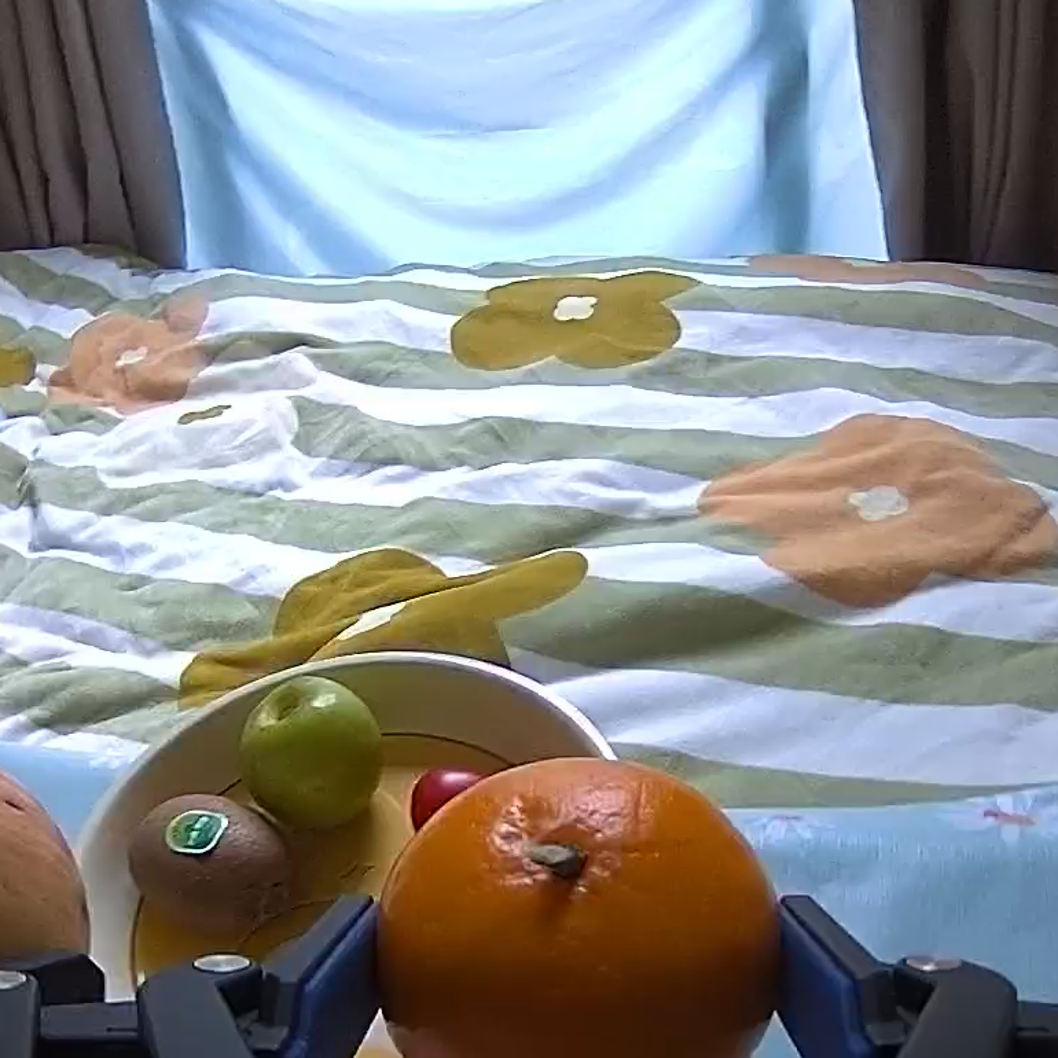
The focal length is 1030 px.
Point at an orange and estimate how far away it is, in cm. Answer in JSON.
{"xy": [573, 928], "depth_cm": 11.4}
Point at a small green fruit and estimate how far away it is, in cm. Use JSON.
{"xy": [307, 748], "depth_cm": 34.0}
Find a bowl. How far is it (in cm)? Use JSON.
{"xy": [444, 711], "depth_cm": 38.8}
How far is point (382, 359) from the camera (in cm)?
107.8
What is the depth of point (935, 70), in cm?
114.6
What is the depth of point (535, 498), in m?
0.865
